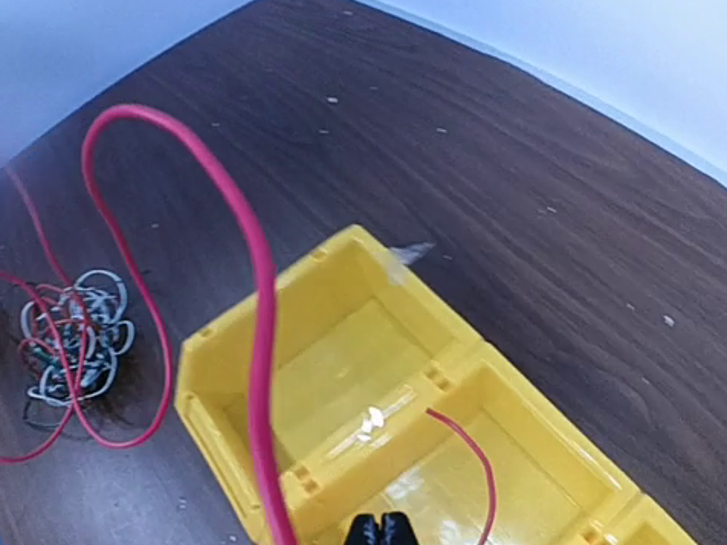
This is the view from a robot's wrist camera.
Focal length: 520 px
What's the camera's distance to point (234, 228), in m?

About 0.475 meters from the camera.

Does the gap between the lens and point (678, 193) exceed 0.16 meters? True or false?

true

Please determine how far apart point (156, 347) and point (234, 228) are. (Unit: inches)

Looks like 5.2 inches.

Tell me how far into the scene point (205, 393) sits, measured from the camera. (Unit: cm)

Around 33.5 centimeters.

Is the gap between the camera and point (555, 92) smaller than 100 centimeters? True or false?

true

